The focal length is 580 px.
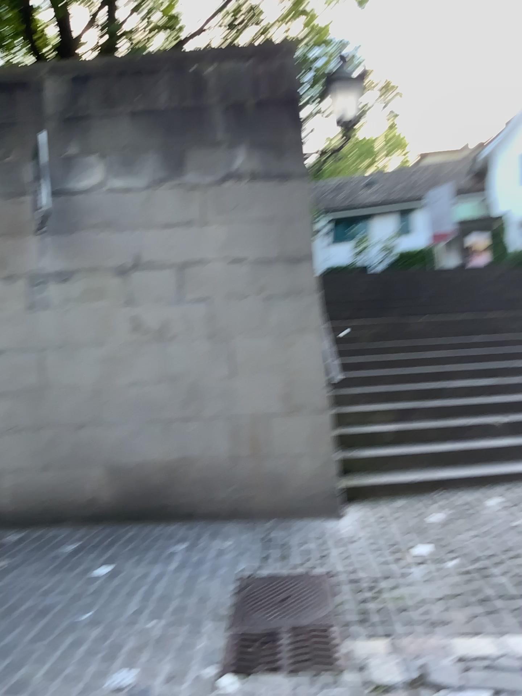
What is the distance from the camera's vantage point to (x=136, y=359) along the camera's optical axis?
4.25 metres

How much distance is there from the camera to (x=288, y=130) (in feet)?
14.0

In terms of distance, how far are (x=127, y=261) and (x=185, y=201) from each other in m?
0.61

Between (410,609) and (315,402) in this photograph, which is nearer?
(410,609)

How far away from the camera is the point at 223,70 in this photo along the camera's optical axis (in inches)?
168

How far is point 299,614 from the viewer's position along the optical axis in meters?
2.79

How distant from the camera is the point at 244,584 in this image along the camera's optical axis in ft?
10.3

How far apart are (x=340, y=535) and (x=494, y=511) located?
116 cm

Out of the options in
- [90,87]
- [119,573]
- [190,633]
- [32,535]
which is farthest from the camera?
[90,87]

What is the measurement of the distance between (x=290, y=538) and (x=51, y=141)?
334 cm

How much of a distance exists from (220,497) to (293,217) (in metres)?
2.11

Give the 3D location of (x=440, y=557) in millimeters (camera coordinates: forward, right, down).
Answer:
(3352, 1048, 1260)

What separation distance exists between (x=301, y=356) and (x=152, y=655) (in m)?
2.24

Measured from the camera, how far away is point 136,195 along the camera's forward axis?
428cm

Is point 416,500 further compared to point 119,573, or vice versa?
point 416,500

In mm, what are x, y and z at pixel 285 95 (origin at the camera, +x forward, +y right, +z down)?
(4270, 189, -1813)

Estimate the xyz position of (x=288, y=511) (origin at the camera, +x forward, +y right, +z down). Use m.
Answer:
(4.17, 0.20, 1.23)

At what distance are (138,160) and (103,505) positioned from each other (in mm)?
2558

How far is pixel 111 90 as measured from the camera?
14.2 feet

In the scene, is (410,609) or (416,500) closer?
(410,609)

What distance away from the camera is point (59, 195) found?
4.32 metres

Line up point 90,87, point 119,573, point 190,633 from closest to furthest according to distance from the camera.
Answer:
point 190,633
point 119,573
point 90,87

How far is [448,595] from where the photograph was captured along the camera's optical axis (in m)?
2.89
